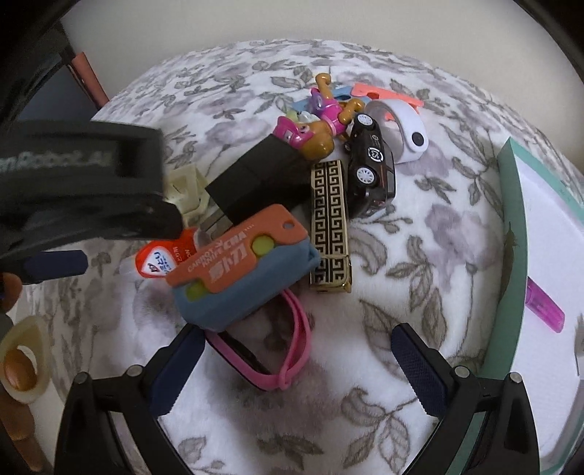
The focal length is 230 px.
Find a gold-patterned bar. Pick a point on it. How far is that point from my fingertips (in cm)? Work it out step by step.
Where the fingertips would meet: pixel (297, 319), depth ≈ 12.9 cm
Gold-patterned bar: pixel (333, 274), depth ≈ 10.8 cm
Forward = object depth - fingertip depth = 10.8 - 12.9 = -2.1 cm
Right of the fingertips ≈ 1.7 cm
Down from the fingertips ≈ -2.8 cm
Distance = √(forward² + right² + down²) = √((-2.1)² + 1.7² + (-2.8)²) = 3.9 cm
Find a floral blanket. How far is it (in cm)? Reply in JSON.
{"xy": [426, 258], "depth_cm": 12.1}
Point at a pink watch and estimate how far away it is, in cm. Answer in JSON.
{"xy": [226, 345], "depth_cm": 10.0}
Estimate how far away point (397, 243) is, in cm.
12.6
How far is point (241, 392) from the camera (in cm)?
10.5
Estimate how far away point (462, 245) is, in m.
0.120
